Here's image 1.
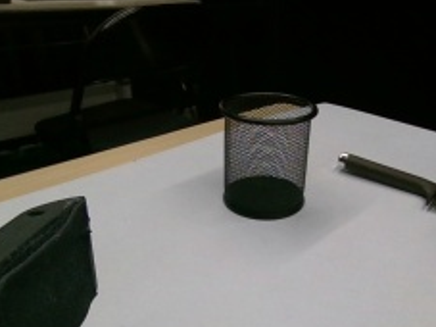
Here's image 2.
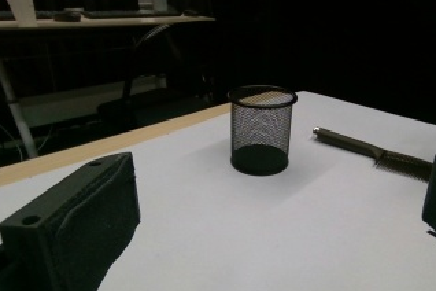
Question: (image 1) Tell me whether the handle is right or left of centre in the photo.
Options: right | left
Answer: right

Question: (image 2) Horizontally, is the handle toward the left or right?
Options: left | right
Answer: right

